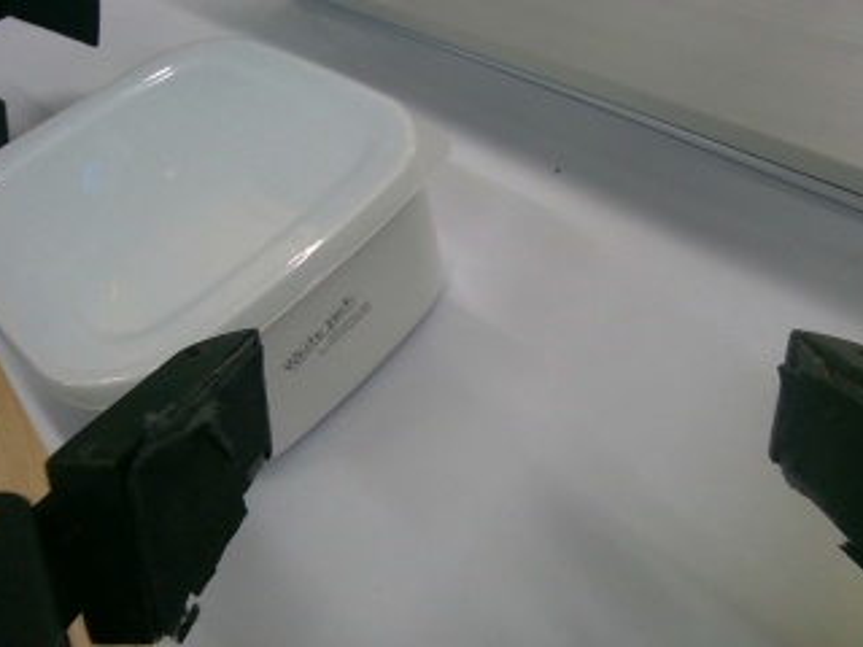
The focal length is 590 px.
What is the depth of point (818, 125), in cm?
20.4
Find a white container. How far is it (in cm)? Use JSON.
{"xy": [200, 208], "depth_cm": 15.7}
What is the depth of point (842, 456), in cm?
7.8
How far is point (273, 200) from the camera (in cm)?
15.4
